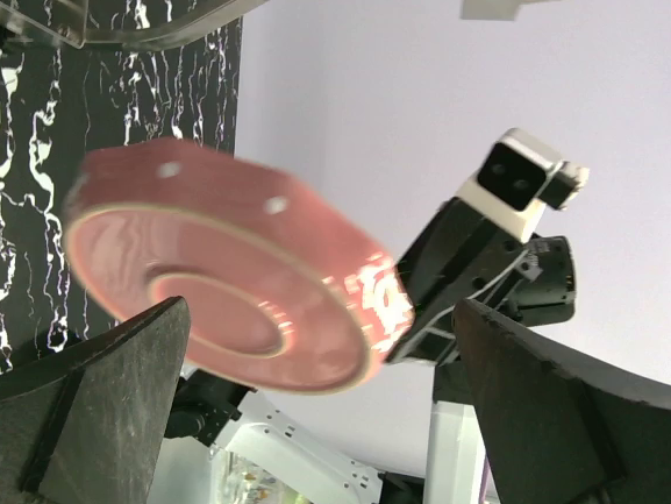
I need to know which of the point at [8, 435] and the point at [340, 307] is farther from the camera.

point at [340, 307]

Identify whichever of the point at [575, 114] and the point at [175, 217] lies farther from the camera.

point at [575, 114]

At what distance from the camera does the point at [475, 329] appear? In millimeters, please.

131

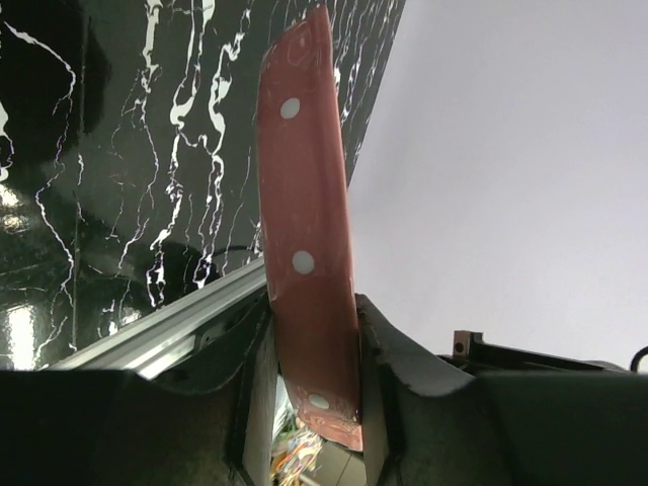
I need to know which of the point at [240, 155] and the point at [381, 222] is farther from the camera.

point at [381, 222]

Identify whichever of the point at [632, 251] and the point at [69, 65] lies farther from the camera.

point at [632, 251]

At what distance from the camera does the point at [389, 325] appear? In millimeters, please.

103

